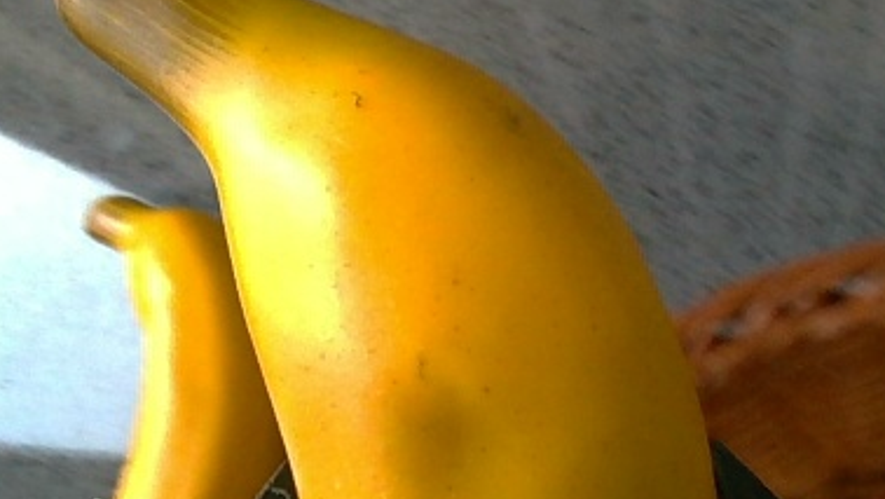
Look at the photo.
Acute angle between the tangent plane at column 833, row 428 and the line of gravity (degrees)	27
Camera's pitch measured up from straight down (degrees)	25
